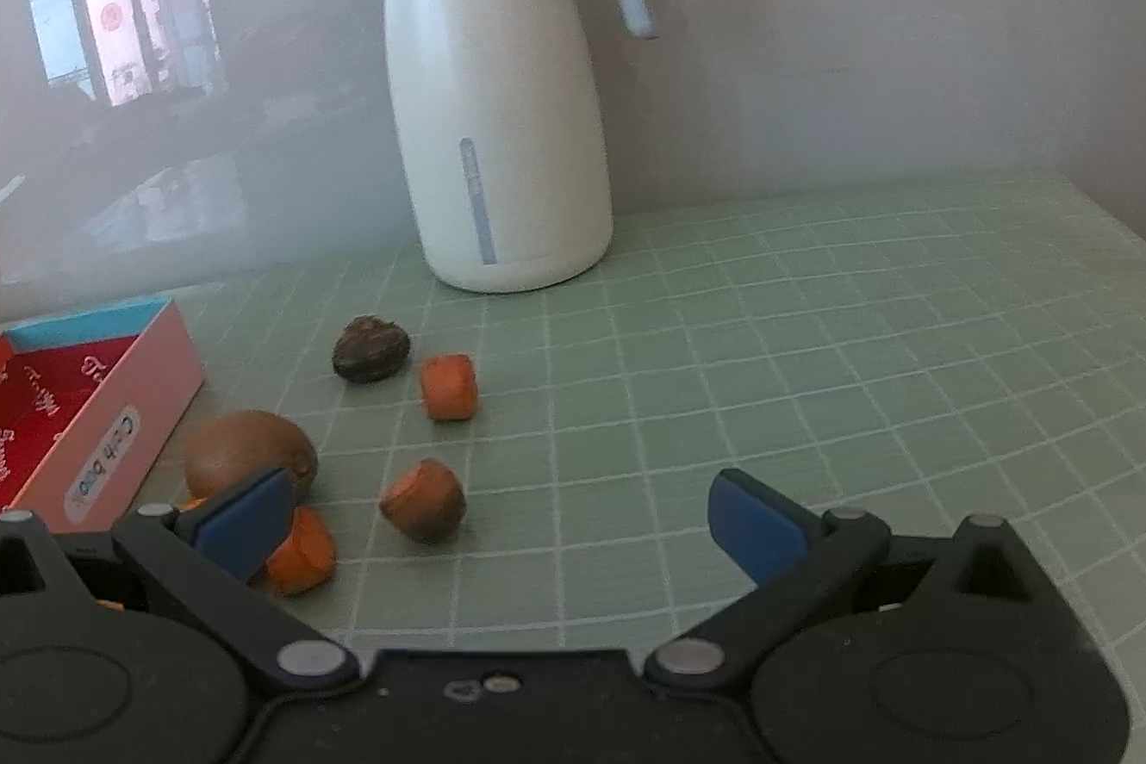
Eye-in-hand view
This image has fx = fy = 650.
depth to the dark fruit located at <371, 349>: 335 mm
the fruit box located at <22, 400> depth: 370 mm
the dark fruit located at <371, 349> - width: 39 mm
